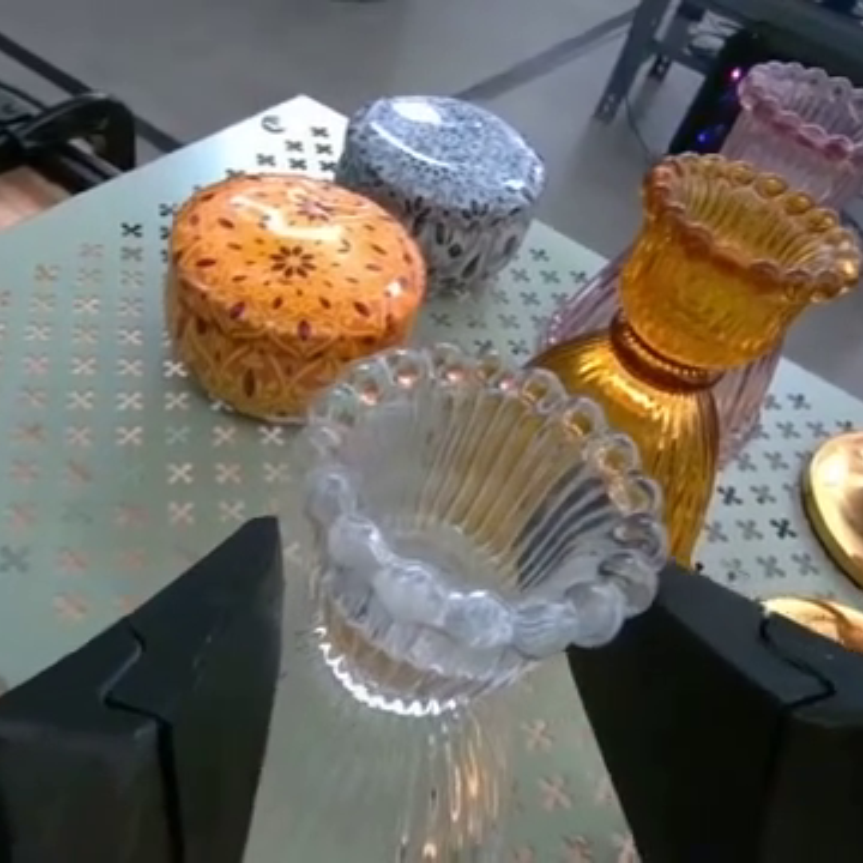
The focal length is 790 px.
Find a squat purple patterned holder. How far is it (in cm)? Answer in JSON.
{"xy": [437, 157], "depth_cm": 22.5}
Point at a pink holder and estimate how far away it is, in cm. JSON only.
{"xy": [821, 133], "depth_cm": 16.8}
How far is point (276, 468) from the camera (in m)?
0.19
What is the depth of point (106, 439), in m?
0.18
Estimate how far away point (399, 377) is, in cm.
8.7
